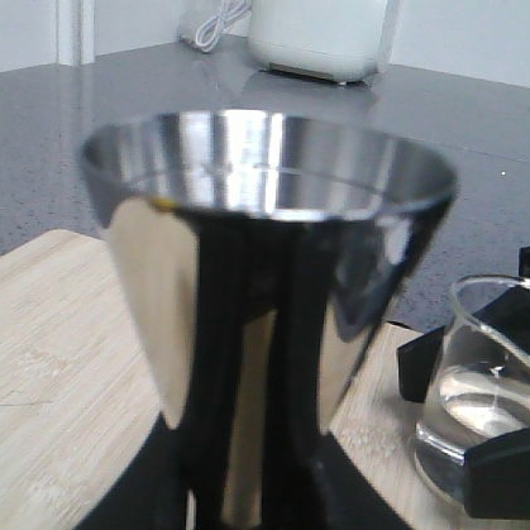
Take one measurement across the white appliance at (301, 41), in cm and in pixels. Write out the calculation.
Physical size: about 21.2 cm
Edges: (248, 41), (391, 41)
Size in the image = 391 - 248 = 143 px
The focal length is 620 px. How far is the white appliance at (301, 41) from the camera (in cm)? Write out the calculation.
Distance = focal length * physical size / size in the image = 620 * 21.2 / 143 = 91.9 cm
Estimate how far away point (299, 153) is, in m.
0.112
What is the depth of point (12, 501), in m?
0.178
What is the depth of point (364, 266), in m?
0.065
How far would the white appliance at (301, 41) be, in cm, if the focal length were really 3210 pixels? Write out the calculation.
Distance = focal length * physical size / size in the image = 3210 * 21.2 / 143 = 475.9 cm
